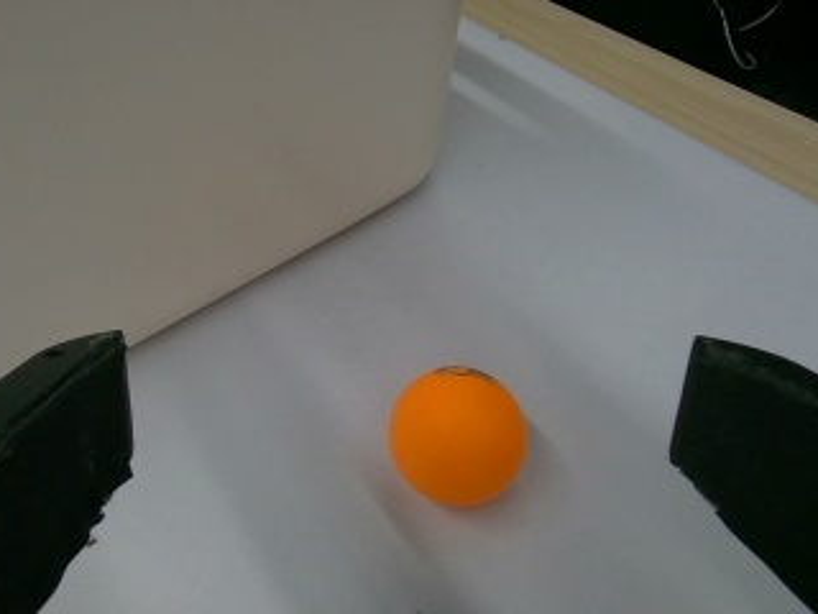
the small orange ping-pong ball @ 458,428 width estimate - 4 centimetres
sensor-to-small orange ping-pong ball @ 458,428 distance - 15 centimetres
